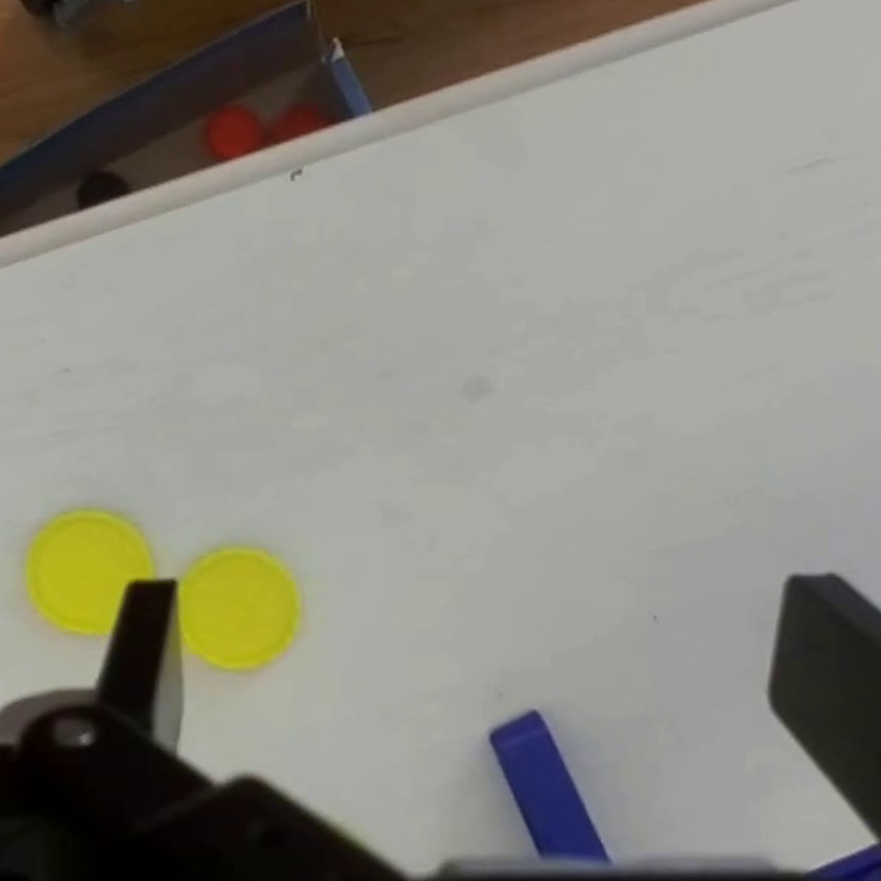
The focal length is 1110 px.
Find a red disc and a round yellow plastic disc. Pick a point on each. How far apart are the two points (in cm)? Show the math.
Red disc: pixel (231, 125), depth ≈ 65.4 cm
Round yellow plastic disc: pixel (90, 558), depth ≈ 27.6 cm
Offset in the image plane ≈ 22.9 cm
Depth offset = 65.4 - 27.6 = 37.8 cm
Straight-line distance = √(offset in the image plane² + depth offset²) = √(22.9² + 37.8²) = 44.2 cm
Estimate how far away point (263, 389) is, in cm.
27.4
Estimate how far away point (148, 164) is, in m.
0.662
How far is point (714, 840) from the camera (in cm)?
30.6
